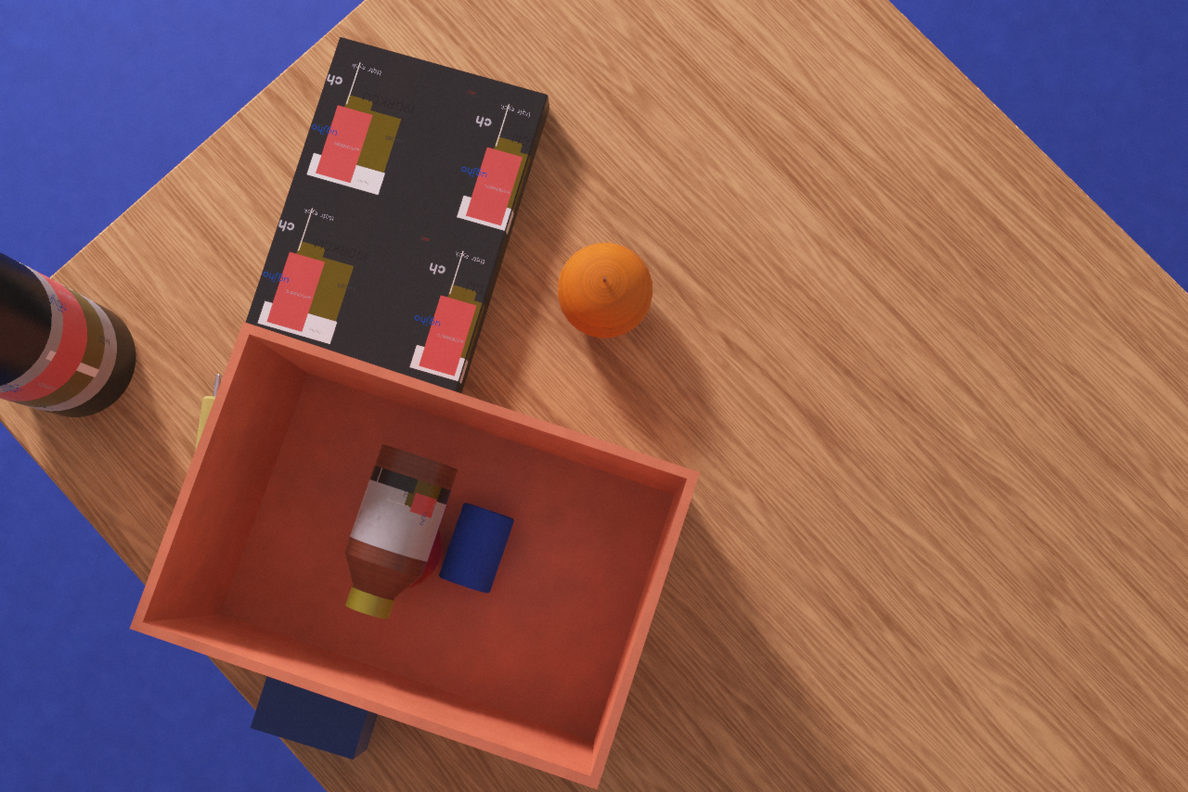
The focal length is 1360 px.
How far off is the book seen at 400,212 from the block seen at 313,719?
36.8 centimetres
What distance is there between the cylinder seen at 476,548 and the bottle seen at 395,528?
9.2 centimetres
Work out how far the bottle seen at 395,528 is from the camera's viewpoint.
88.1 centimetres
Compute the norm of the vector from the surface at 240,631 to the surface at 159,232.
31.5 centimetres
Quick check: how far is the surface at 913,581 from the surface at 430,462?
36.8 centimetres
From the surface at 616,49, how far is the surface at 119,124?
107.3 centimetres
